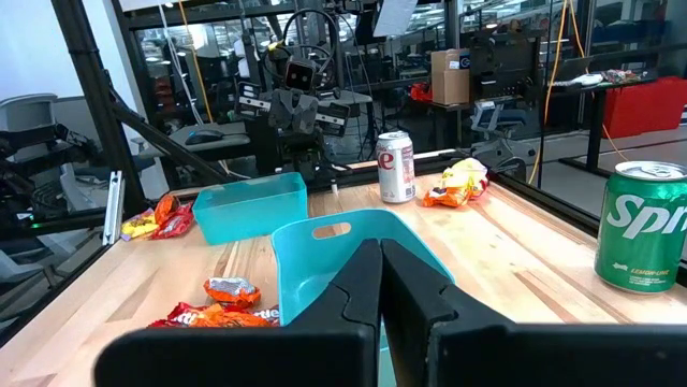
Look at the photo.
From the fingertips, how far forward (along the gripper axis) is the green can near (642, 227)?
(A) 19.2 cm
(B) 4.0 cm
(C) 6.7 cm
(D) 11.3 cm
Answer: A
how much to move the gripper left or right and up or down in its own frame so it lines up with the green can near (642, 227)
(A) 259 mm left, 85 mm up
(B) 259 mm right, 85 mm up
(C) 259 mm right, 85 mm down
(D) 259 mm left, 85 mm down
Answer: C
